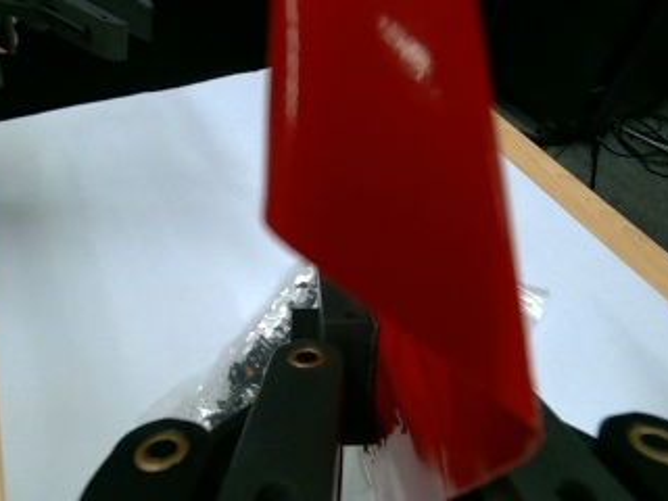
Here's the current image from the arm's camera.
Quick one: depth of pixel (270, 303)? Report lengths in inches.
Depth: 14.1 in.
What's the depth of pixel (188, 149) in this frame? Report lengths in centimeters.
Roughly 46.8 cm.
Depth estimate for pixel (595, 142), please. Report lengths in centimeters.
Its depth is about 169.5 cm.
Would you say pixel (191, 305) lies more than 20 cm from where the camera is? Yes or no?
yes
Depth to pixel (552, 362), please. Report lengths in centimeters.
Depth: 35.0 cm.
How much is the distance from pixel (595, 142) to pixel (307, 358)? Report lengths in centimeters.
Around 193.3 cm.
